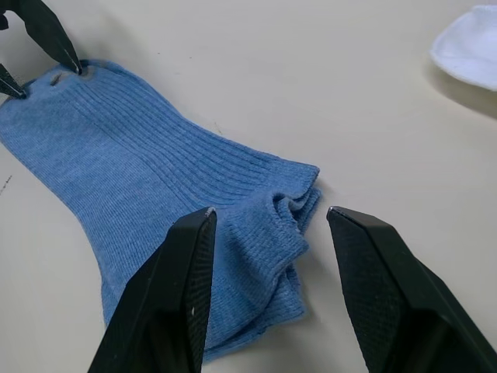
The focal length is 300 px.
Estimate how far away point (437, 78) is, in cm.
16.6
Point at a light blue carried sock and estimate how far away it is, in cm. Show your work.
Location: (130, 165)
Opposite edges: (103, 304), (195, 125)
Apparent size = √((195 - 103)² + (304 - 125)²) = 201 px
Real size ≈ 9.5 cm
Depth = focal length · real size / apparent size = 300 · 9.5 / 201 = 14.2 cm
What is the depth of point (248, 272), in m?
0.104
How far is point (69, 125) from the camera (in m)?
0.179
